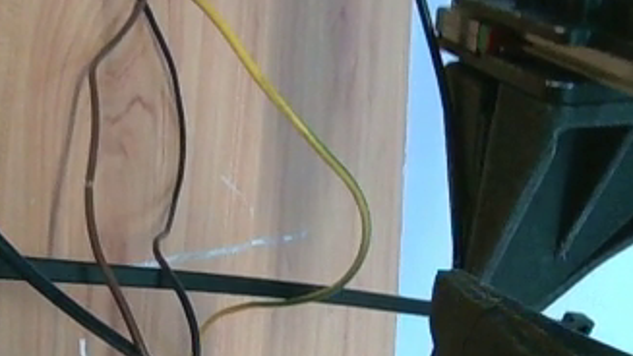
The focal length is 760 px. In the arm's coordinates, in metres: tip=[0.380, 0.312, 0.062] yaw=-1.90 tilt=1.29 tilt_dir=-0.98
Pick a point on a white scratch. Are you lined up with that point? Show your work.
White scratch: pixel (299, 237)
Spot straight below the gripper: (54, 275)
Error right in the image: about 0.183 m
Error up in the image: about -0.004 m
Image right, in the arm's axes = (cos(yaw), sin(yaw)) = (cos(-1.90), sin(-1.90)) = (-0.323, -0.946)
Image up, in the arm's axes = (-sin(yaw), cos(yaw)) = (0.946, -0.323)
Move = error right * image right + error up * image up = 0.183 * (-0.323, -0.946) + (-0.004) * (0.946, -0.323) = (-0.063, -0.172) m
New position = tip + move = (0.380, 0.312) + (-0.063, -0.172) = (0.317, 0.140) m
Distance to move = sqrt((-0.063)^2 + (-0.172)^2) = 0.183 m
Lined up (within 0.02 m)? 0.183 >= 0.02, so no
